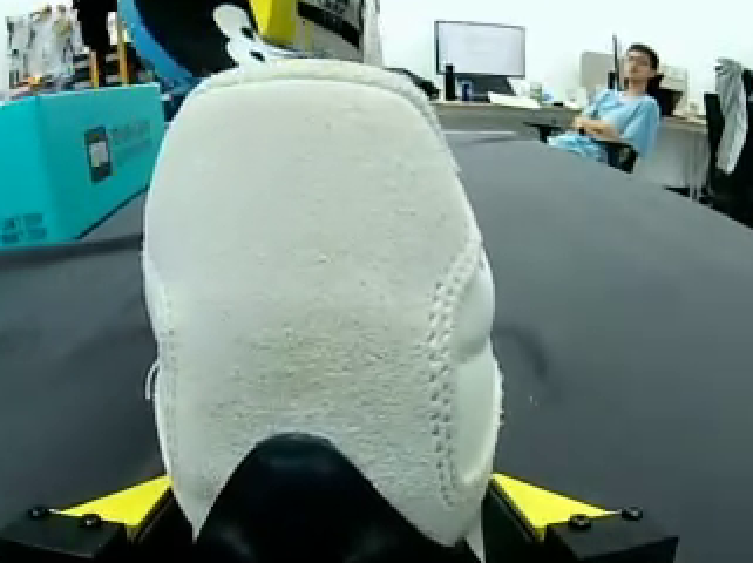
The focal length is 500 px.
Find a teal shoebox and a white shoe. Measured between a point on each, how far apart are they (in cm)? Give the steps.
Teal shoebox: at (26, 172), depth ≈ 35.9 cm
White shoe: at (320, 282), depth ≈ 7.2 cm
Gap in the image plane ≈ 28.7 cm
Depth gap = 35.9 - 7.2 = 28.7 cm
Distance = √(gap in the image plane² + depth gap²) = √(28.7² + 28.7²) = 40.6 cm
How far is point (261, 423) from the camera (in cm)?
7.3
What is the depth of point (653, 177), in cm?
331.5
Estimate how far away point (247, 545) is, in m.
0.069
